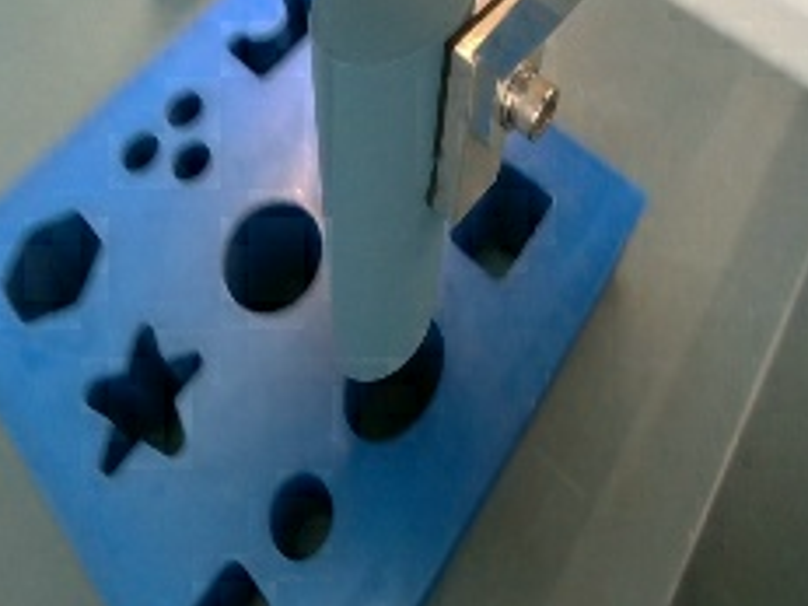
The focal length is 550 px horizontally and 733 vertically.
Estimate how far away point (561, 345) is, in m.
0.215
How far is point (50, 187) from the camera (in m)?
0.258
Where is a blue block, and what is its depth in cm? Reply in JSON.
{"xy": [232, 485], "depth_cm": 19.8}
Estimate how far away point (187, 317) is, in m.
0.227
